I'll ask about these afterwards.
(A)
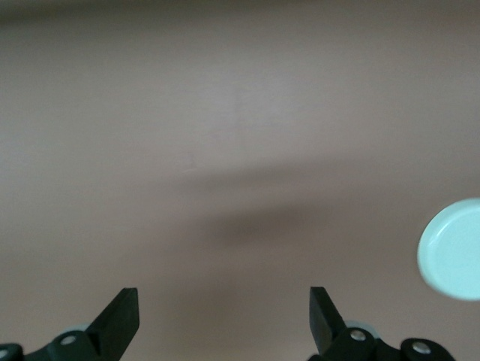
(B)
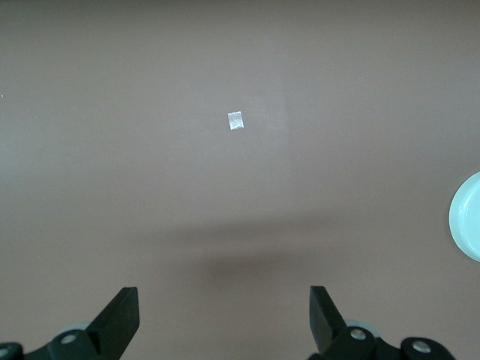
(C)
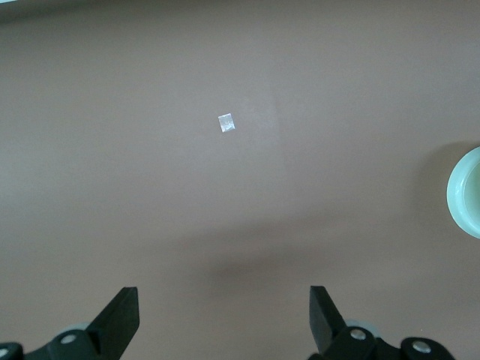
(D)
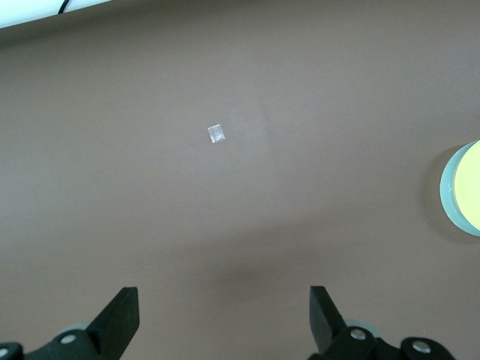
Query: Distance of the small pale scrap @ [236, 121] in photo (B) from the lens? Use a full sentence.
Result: Looking through the camera, the small pale scrap @ [236, 121] in photo (B) is about 520 millimeters away.
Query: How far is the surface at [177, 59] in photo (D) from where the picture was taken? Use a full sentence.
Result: Relative to the camera, the surface at [177, 59] in photo (D) sits at a depth of 532 millimeters.
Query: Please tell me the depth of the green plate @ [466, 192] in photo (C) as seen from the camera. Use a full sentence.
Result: The z-distance from the camera to the green plate @ [466, 192] in photo (C) is 516 millimeters.
